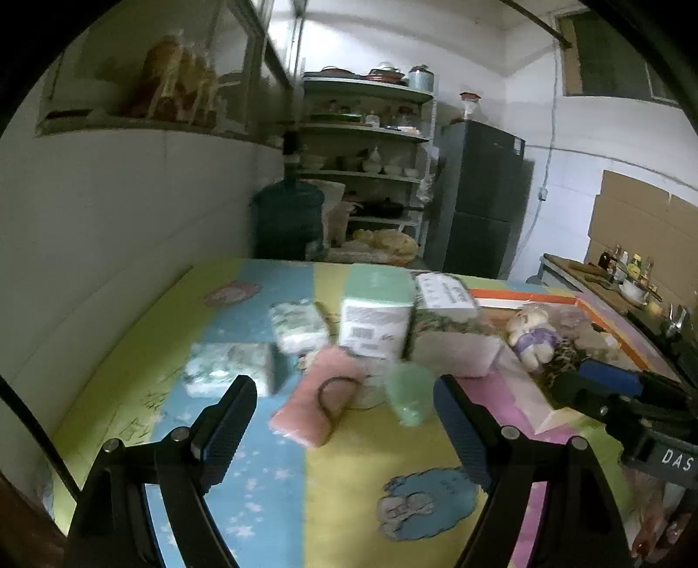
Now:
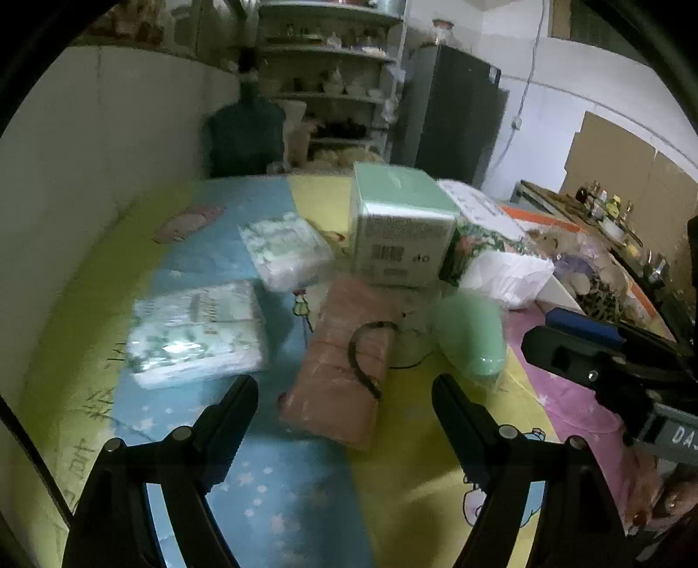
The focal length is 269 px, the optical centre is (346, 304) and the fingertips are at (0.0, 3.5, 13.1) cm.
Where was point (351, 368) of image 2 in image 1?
[317, 402]
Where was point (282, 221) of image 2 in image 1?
[298, 305]
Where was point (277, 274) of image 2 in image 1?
[287, 341]
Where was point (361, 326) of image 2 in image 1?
[330, 378]
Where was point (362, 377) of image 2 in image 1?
[322, 407]
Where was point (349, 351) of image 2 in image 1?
[318, 392]
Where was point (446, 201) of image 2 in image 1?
[407, 295]
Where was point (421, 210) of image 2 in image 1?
[385, 303]
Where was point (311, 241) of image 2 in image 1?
[314, 321]
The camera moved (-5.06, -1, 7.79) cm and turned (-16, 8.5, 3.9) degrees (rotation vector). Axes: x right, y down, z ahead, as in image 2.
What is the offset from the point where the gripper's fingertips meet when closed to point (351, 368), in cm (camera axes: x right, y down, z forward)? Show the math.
Match in image 1: (317, 402)
Lens distortion: small
Corrected for the turn = (317, 402) rotated by (16, -8.5, -3.9) degrees = (283, 327)
Shift in x = 283 - 351 = -68 px
Pixels from centre = 283 - 346 = -63 px
Depth = (focal length * move right - pixels from centre * move ahead) / shift = (269 * (-5.06) - (-63) * 7.79) / (-68) = (-1361.14 - (-490.77)) / (-68) = -870.37 / (-68) = 12.8 cm
Right of the camera = (x - centre x) * depth / focal length = (351 - 346) * 12.8 / 269 = 0.2 cm
Down from the camera = (y - centre y) * depth / focal length = (368 - 304) * 12.8 / 269 = 3.0 cm
Offset = (right, down, depth) - fingertips = (0.2, 3.0, 12.8) - (0.0, 3.5, 13.1) = (0.2, -0.5, -0.3) cm
Would closing now pinch that exact spot? yes
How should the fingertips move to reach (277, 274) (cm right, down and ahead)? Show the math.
Match in image 1: (287, 341)
Lens distortion: small
Corrected for the turn = (287, 341) rotated by (16, -8.5, -3.9) degrees = (244, 271)
Shift in x = 244 - 277 = -33 px
Pixels from centre = 244 - 346 = -102 px
Depth = (focal length * move right - pixels from centre * move ahead) / shift = (269 * (-5.06) - (-102) * 7.79) / (-33) = (-1361.14 - (-794.58)) / (-33) = -566.56 / (-33) = 17.2 cm
Right of the camera = (x - centre x) * depth / focal length = (277 - 346) * 17.2 / 269 = -4.4 cm
Down from the camera = (y - centre y) * depth / focal length = (274 - 304) * 17.2 / 269 = -1.9 cm
Offset = (right, down, depth) - fingertips = (-4.4, -1.9, 17.2) - (0.0, 3.5, 13.1) = (-4.4, -5.4, 4.1) cm
Would closing now pinch that exact spot? no
